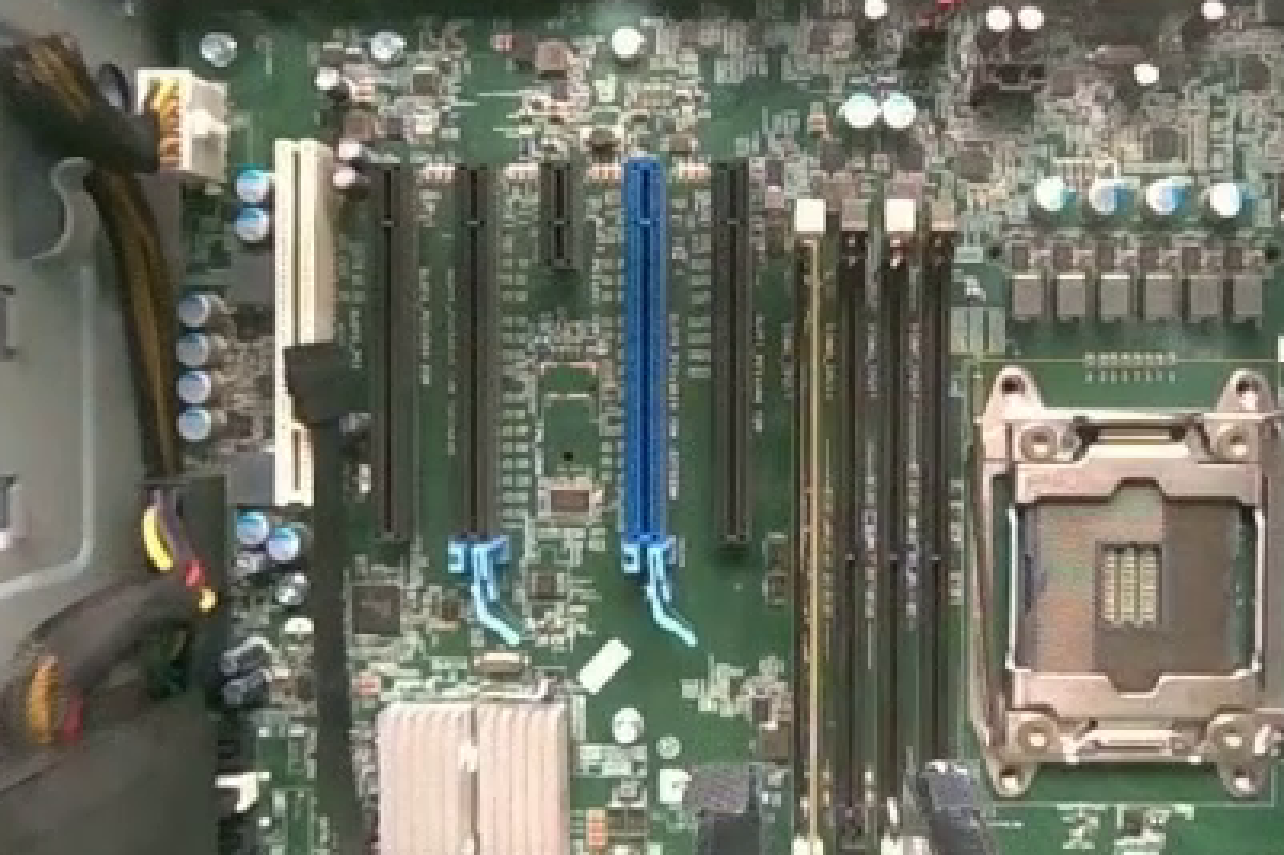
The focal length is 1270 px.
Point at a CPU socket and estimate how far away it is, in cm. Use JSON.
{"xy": [1128, 635], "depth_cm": 30.3}
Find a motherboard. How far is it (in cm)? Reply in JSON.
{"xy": [837, 347], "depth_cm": 30.5}
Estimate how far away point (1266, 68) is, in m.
0.303
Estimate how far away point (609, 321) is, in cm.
30.8
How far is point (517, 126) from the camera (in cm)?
30.8
